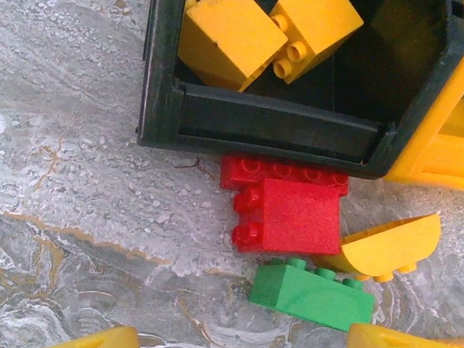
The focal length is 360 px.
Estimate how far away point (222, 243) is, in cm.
17.7
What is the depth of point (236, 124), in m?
0.149
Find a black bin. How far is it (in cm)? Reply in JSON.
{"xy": [347, 117], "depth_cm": 15.8}
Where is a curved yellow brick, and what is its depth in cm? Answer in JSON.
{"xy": [380, 251], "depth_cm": 16.9}
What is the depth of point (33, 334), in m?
0.145
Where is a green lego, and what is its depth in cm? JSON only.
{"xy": [287, 288], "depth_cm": 15.1}
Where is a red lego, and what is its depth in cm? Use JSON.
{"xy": [287, 217], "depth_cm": 15.6}
